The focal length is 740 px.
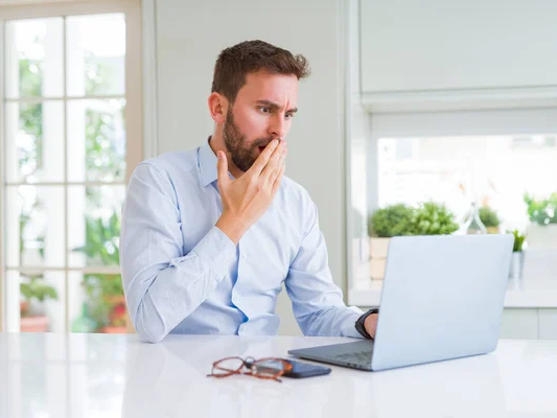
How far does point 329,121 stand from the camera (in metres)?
3.07

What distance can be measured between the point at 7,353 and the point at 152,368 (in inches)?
14.4

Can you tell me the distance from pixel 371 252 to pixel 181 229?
1.68 metres

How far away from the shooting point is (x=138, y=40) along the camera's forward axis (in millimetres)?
3345

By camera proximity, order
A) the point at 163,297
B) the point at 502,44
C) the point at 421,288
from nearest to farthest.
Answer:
the point at 421,288, the point at 163,297, the point at 502,44

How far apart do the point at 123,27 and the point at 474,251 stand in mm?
2513

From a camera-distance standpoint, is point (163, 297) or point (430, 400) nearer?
point (430, 400)

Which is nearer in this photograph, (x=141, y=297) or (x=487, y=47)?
(x=141, y=297)

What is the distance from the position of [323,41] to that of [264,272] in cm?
142

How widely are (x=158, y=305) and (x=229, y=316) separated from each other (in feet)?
1.09

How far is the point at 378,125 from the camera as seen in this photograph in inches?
143

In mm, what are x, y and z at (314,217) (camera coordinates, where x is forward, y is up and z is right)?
(2157, -26, 104)

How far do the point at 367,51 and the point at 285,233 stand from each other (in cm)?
139

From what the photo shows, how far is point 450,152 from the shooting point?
3637mm

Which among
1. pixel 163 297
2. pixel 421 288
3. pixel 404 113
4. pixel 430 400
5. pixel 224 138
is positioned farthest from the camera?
pixel 404 113

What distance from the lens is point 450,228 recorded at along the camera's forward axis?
336 cm

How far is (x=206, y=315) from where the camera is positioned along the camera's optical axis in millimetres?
1911

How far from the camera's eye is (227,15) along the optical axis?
3166 mm

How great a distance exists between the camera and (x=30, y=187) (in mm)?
3516

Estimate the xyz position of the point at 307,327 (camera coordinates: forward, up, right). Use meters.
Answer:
(1.99, -0.32, 0.08)

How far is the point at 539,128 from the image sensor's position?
3.52 m

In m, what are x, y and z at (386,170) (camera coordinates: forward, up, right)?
(3.69, 0.19, 0.54)

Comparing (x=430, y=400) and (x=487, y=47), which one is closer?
(x=430, y=400)
